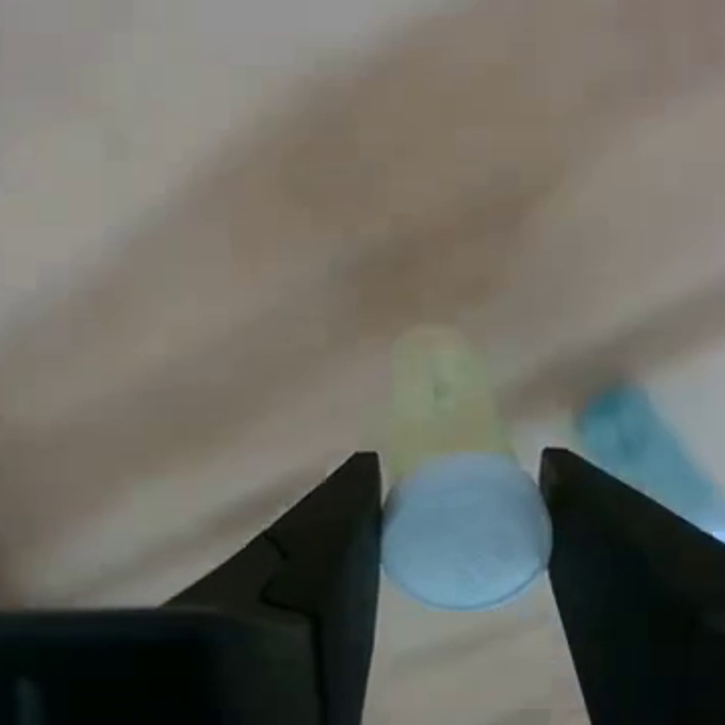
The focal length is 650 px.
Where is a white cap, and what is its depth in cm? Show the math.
Location: (468, 524)
Opposite edges: (383, 531), (550, 531)
Span in pixels = 550 - 383 = 167 px
Physical span ≈ 2.4 cm
Distance = focal length · physical span / span in pixels = 650 · 2.4 / 167 = 9.3 cm
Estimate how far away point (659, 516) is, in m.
0.08
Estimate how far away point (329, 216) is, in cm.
15.5
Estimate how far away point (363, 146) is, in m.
0.15
